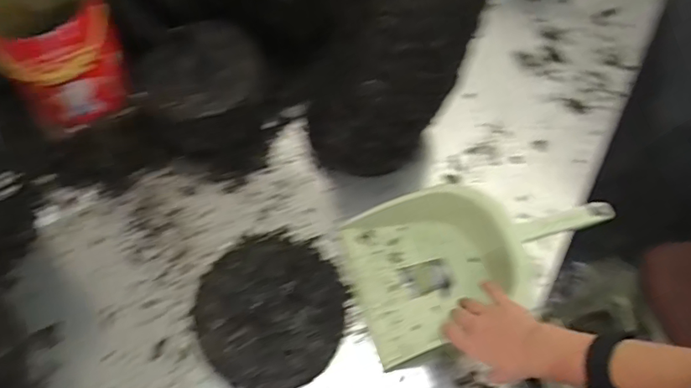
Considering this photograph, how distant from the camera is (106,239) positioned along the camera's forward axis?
736 mm

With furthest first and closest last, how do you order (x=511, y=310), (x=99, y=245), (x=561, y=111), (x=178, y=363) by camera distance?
(x=561, y=111), (x=99, y=245), (x=178, y=363), (x=511, y=310)

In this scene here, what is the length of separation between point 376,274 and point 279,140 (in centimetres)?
29.8

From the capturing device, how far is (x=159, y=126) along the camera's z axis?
801 mm

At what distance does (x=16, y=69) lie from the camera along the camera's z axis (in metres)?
0.741

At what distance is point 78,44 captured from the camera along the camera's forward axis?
0.749 m

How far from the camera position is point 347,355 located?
0.673 meters

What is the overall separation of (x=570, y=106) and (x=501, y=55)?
155mm

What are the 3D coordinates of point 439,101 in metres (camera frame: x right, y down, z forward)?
(0.148, -0.144, 0.798)

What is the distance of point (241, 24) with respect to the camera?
0.850 metres

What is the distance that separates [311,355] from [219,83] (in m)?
0.431

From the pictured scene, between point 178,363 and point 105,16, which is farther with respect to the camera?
point 105,16

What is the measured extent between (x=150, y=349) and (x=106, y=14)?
1.619 ft

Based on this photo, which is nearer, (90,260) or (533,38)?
(90,260)

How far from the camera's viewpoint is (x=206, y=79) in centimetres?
78.5

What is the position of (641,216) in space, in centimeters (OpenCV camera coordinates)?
(74.7, 5.8, 127.9)

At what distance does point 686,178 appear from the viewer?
116.0cm

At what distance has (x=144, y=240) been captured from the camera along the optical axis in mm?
745

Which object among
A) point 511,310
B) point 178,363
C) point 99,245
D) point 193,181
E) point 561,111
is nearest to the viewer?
point 511,310

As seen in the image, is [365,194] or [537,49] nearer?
[365,194]

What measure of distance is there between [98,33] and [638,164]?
117.3 cm

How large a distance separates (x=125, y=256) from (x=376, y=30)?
47.3 centimetres

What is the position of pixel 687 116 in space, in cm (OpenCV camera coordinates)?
(72.3, -16.3, 107.9)
